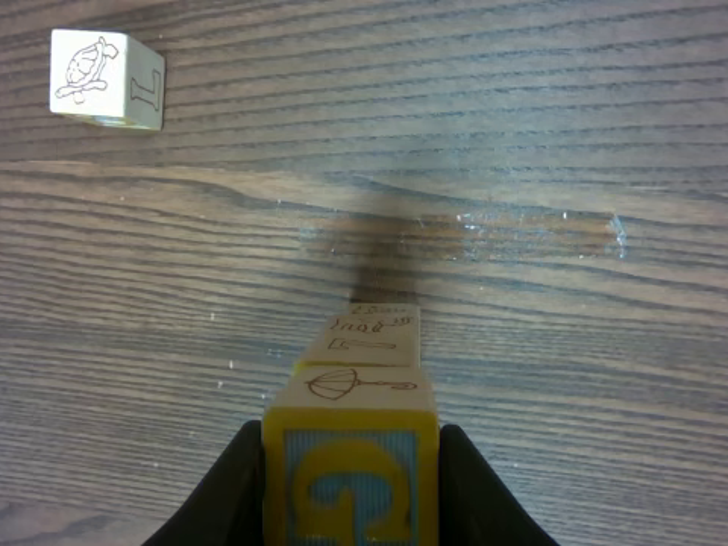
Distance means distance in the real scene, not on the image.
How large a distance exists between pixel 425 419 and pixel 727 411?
0.178 m

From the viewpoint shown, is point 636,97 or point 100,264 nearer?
point 636,97

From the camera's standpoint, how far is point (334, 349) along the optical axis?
0.130 m

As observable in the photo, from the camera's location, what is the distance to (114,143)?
0.214 meters

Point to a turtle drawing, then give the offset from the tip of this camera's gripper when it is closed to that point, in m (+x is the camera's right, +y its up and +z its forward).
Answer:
(105, 79), offset (-0.096, 0.106, 0.086)

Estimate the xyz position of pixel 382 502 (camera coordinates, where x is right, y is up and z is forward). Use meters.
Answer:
(0.003, -0.038, 0.082)

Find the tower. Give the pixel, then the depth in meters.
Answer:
(349, 454), 0.083 meters

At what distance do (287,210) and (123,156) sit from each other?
77 mm

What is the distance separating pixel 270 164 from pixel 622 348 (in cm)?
16.3

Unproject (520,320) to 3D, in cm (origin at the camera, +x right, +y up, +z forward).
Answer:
(6.4, -2.0, 20.0)

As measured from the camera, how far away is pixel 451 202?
0.654 ft

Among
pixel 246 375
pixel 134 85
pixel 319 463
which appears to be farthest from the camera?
pixel 246 375

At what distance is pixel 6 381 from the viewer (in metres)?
0.232

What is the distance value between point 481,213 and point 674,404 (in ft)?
0.360

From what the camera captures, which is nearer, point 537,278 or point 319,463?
point 319,463

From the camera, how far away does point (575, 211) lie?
194mm

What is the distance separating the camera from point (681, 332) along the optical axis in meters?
0.193

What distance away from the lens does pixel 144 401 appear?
22.4cm

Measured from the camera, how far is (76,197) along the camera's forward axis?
219 millimetres
